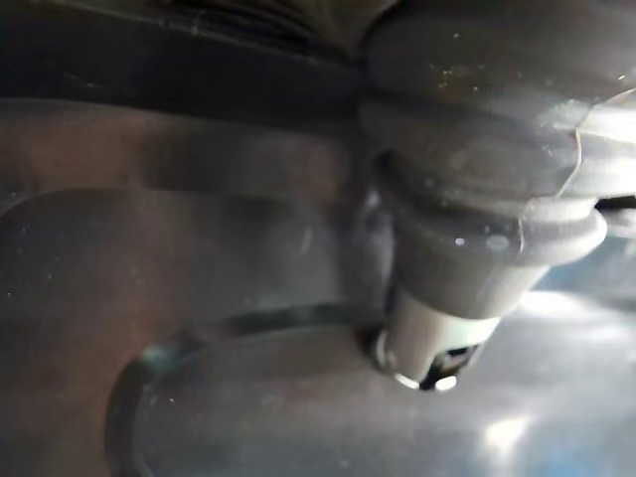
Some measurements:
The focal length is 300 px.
Prompt: How far is the point at (421, 20) from me, looking through this camera? In mm, please. A rough figure will do. Return JSON.
Response: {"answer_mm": 50}

Prompt: what is distance of the point at (288, 25) to the camera
In mm, please. A rough figure will do. Return JSON.
Response: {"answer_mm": 78}

Prompt: In terms of depth, which comes first from the camera: the point at (92, 84) or the point at (471, 20)? Return JSON.
Response: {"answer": "point at (471, 20)"}

Prompt: Which of the point at (452, 88) and the point at (97, 143) is at the front, depth-wise? Return JSON.
Response: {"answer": "point at (452, 88)"}

Prompt: Give me the direct distance from the point at (91, 420) to the point at (97, 143). In mm, please. A rough figure will do. Return JSON.
Response: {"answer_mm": 85}

